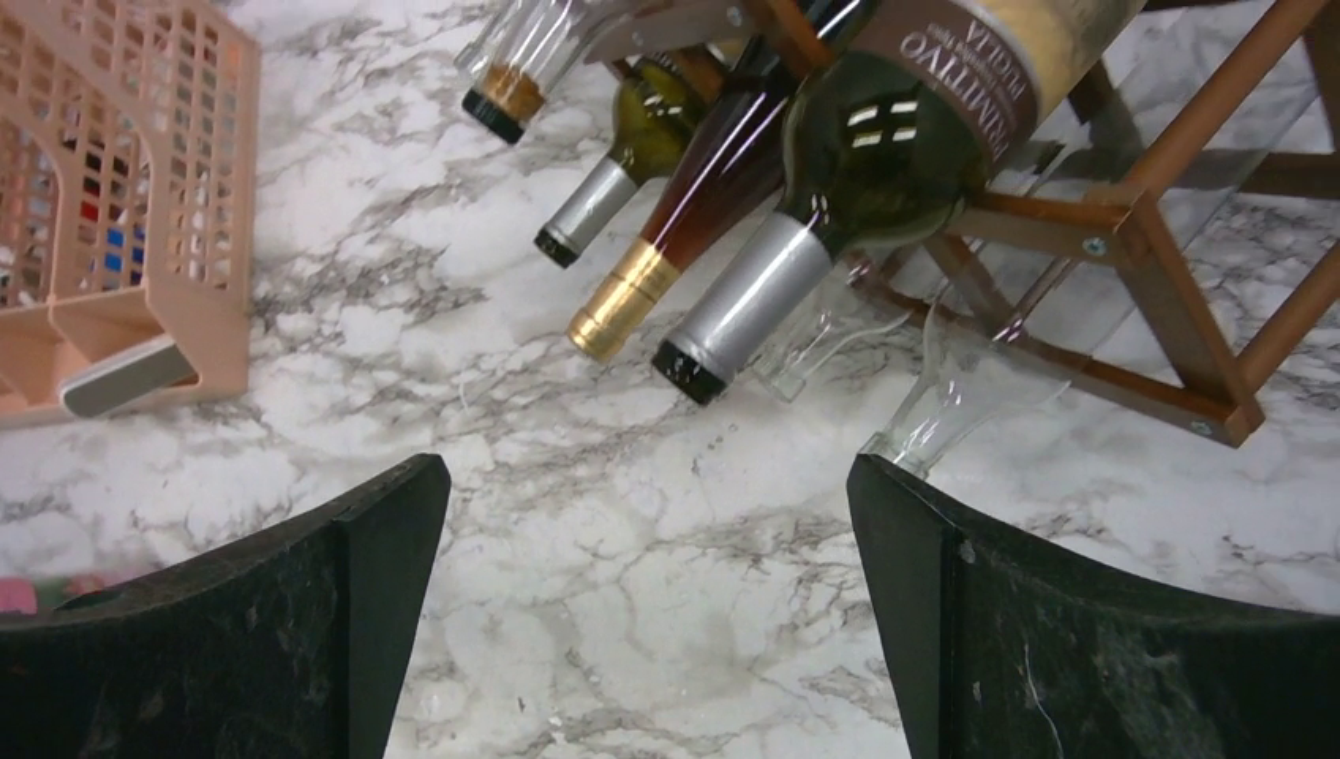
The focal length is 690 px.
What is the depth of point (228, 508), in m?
0.524
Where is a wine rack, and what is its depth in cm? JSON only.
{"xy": [1105, 230], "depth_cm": 20.9}
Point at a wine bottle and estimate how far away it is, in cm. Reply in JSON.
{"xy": [956, 70], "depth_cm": 20.7}
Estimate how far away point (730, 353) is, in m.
0.231
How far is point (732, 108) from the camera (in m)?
0.324
